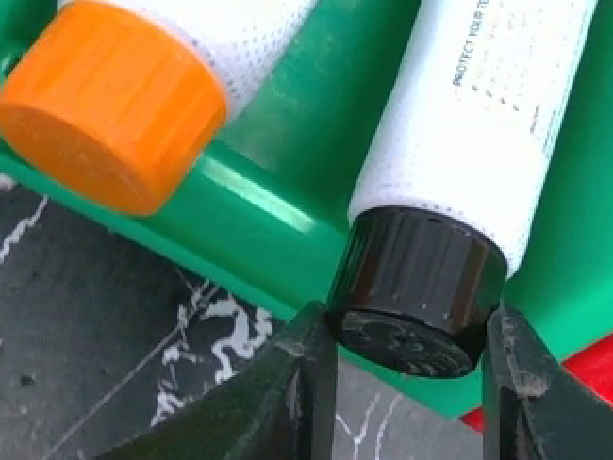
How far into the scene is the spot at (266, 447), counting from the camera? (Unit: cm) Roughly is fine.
~8 centimeters

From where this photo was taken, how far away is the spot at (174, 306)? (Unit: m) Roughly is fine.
~0.19 meters

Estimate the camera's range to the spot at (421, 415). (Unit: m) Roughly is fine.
~0.21 meters

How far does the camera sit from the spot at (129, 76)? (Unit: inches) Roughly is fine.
~5 inches

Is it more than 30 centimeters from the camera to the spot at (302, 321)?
no

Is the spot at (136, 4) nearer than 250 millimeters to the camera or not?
yes

